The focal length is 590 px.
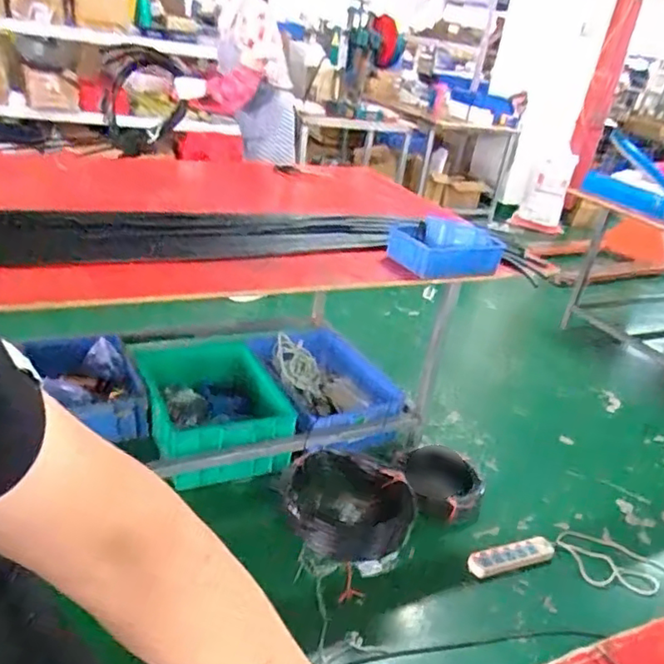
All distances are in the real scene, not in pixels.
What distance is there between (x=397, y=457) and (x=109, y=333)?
3.670 feet

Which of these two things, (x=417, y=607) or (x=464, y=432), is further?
(x=464, y=432)

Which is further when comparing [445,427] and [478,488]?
[445,427]

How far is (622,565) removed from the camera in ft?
5.694

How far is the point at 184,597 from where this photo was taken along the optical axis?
0.358 metres

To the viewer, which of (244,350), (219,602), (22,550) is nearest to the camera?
(22,550)

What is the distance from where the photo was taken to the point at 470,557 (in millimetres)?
1652

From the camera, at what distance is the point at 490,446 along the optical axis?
7.408 ft

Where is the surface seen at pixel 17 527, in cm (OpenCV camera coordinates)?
(-17.3, 10.9, 32.1)

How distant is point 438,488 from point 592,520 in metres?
0.556

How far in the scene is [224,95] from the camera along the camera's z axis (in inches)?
108.47

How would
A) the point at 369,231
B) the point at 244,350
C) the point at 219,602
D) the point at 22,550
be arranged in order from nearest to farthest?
1. the point at 22,550
2. the point at 219,602
3. the point at 369,231
4. the point at 244,350

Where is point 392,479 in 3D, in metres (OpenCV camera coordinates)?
(0.196, 0.478, 1.845)

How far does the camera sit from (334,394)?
7.480ft

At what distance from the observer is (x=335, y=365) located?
2347 millimetres

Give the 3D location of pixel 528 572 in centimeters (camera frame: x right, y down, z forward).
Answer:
(59.9, 72.8, 167.0)

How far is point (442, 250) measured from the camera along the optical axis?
5.595 feet

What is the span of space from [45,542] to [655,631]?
669mm

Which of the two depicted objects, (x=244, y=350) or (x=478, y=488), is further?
(x=244, y=350)

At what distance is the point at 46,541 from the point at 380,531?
58.72 inches

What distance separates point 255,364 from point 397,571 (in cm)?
88.4

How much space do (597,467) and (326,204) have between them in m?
1.524

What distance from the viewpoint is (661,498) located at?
2.074 meters
